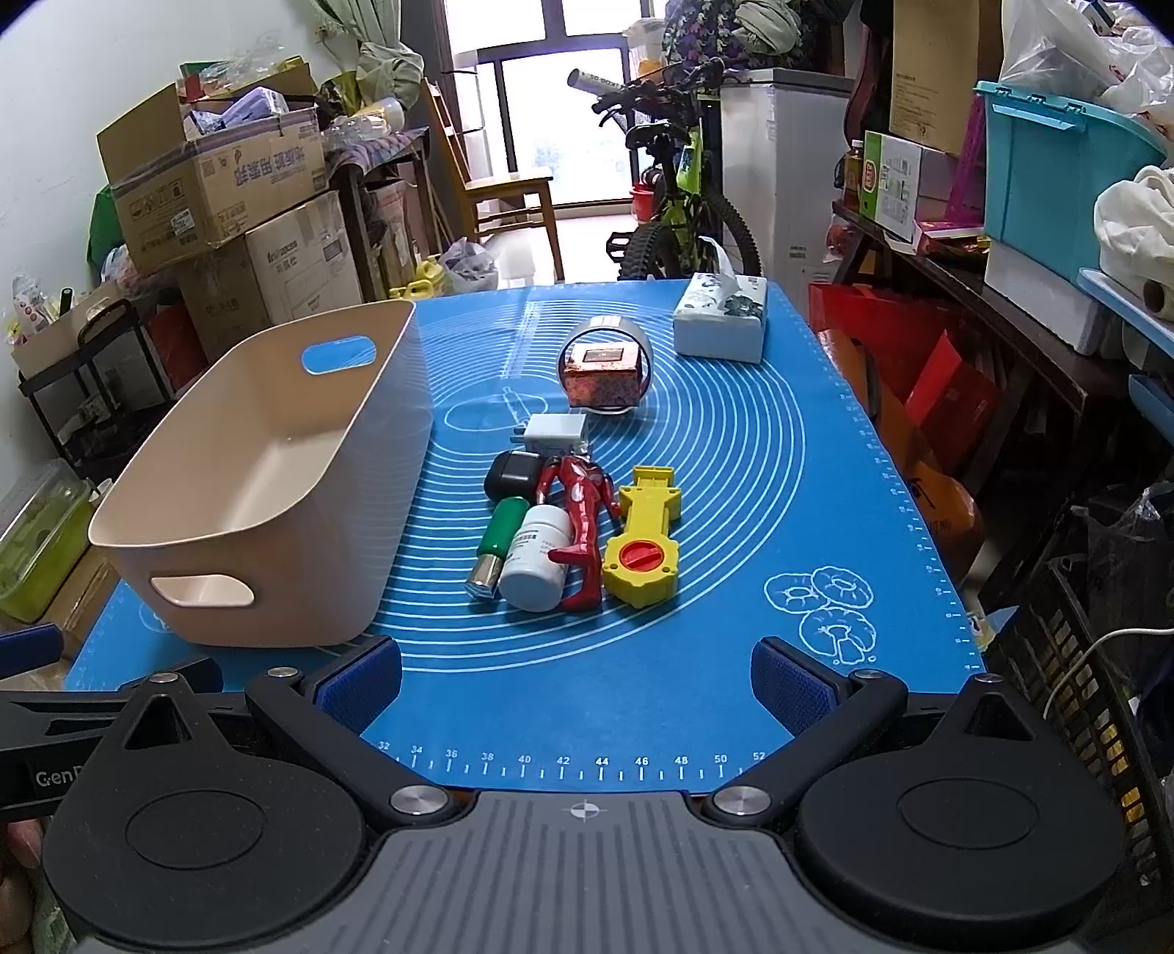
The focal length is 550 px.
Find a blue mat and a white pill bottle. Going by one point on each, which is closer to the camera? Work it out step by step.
Blue mat: pixel (734, 514), depth ≈ 38.0 cm
White pill bottle: pixel (536, 562), depth ≈ 31.5 cm
Depths: 31.5 < 38.0
Closer: white pill bottle
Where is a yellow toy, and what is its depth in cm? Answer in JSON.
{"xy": [643, 551], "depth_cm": 33.2}
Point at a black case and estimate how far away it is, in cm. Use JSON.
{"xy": [514, 474], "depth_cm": 39.8}
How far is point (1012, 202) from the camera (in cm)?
55.2
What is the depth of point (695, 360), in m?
0.55
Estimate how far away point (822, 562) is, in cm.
34.0
